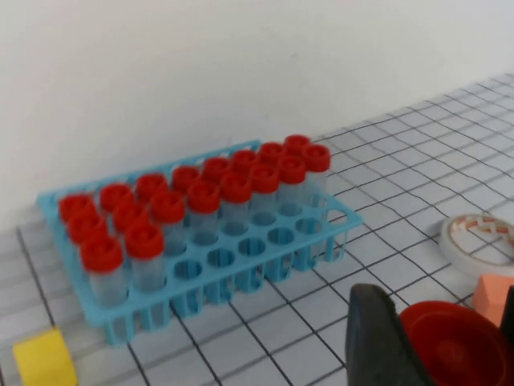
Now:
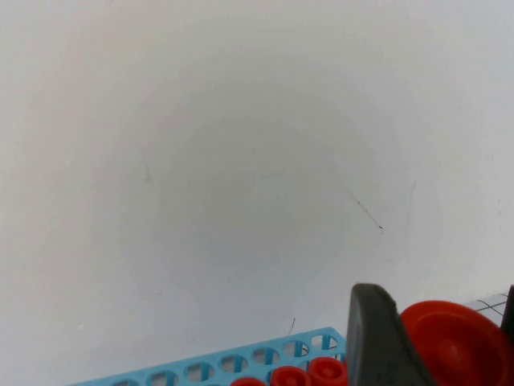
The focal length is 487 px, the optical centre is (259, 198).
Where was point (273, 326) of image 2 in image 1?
[211, 145]
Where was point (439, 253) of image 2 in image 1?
[351, 74]
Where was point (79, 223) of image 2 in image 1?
[26, 61]
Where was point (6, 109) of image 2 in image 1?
out of view
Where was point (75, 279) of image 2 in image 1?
[34, 111]
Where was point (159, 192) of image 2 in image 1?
[92, 30]
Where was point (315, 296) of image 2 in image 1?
[244, 118]
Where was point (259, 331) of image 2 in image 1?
[199, 150]
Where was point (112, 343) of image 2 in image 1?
[75, 164]
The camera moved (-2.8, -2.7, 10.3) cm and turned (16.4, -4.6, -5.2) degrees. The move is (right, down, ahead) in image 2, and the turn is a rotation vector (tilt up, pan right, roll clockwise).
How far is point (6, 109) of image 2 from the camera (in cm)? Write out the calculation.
Match in image 1: out of view, so can't triangulate
Estimated depth ≈ 35.4 cm
